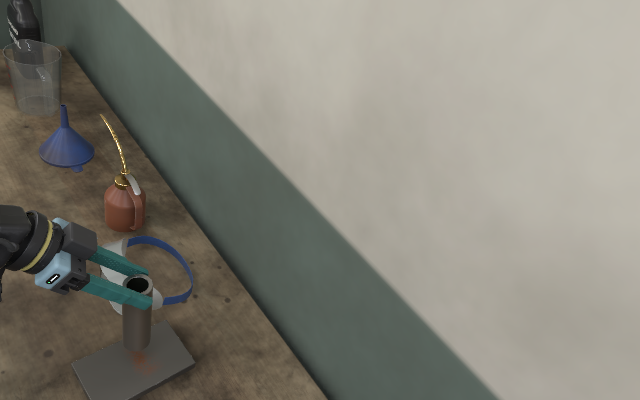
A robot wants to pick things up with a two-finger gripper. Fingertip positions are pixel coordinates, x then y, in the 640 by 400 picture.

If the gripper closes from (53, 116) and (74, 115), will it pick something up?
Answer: Yes

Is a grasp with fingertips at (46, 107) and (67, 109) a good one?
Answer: No

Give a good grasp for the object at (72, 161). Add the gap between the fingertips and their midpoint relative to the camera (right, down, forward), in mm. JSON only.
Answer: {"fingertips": [[54, 116], [75, 117]], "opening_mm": 41, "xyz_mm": [-559, -182, 1105]}

